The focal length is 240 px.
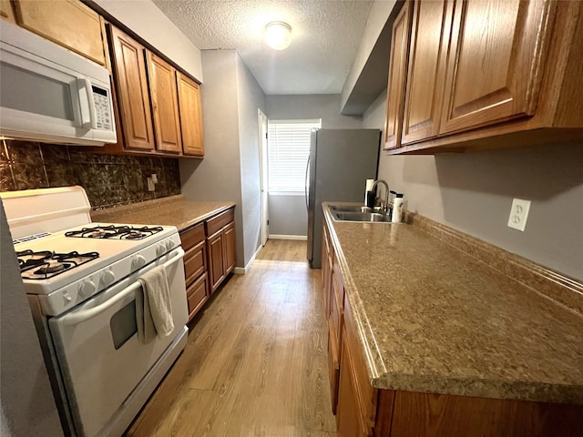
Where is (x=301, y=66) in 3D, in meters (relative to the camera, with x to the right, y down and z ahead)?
(0.12, -1.87, 2.91)

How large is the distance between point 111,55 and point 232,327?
2194 millimetres

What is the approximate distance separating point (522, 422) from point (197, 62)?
3.29 metres

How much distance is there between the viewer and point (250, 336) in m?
1.93

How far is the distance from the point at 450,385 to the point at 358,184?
8.68 ft

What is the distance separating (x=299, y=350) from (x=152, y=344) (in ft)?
3.26

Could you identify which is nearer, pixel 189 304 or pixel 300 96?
pixel 189 304

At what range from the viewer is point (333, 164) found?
2922 mm

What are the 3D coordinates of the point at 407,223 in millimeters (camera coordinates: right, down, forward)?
(866, 37, 1756)

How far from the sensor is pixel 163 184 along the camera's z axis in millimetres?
2584

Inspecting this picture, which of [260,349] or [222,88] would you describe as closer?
[260,349]

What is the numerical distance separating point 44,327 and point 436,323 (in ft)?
4.30

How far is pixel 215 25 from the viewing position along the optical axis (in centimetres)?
209

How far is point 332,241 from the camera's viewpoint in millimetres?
1492

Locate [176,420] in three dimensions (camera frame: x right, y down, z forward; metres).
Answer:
(-0.63, 1.10, 1.28)

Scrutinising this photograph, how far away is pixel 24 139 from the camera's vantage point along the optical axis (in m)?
1.30

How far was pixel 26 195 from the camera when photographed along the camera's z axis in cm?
127

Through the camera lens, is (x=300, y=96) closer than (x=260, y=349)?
No

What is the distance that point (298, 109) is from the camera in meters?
4.04

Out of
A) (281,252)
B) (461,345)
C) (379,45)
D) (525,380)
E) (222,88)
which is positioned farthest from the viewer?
(281,252)

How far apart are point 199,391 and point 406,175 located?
213 cm

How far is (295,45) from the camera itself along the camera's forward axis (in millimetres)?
2410

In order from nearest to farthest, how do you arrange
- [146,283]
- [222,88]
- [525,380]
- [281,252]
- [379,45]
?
[525,380] < [146,283] < [379,45] < [222,88] < [281,252]
